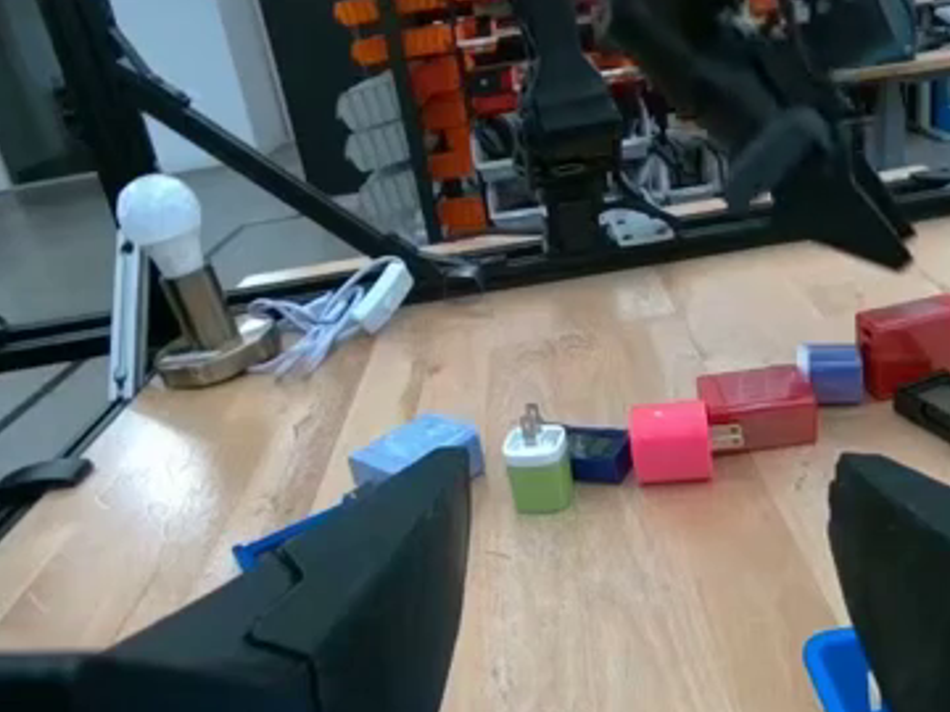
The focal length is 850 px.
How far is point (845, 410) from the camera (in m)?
0.464
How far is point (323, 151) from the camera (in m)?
4.587
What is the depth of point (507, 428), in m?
0.507
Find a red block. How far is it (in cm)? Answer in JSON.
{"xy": [914, 333], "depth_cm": 45.4}
